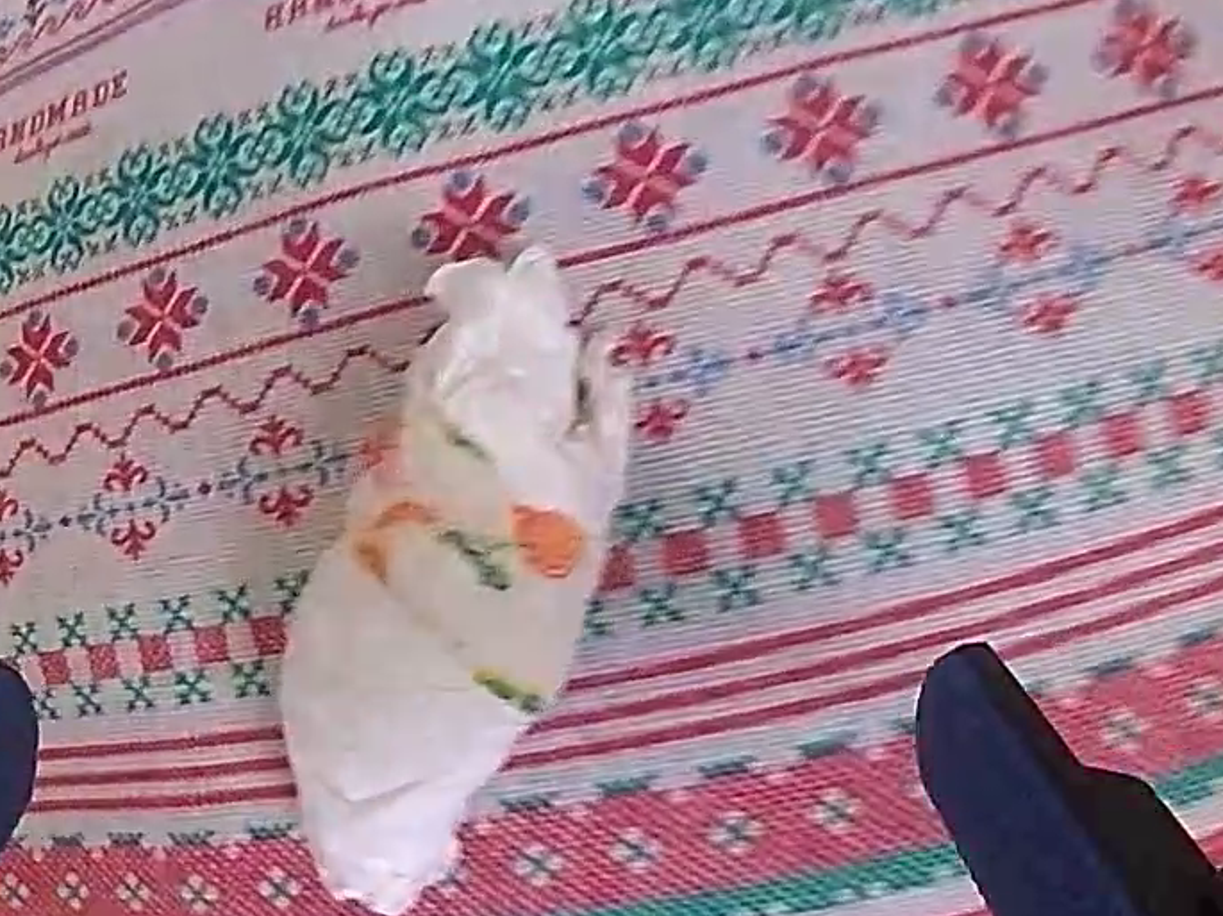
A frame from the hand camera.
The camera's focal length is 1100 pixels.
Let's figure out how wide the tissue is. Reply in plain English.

Something like 0.033 m.

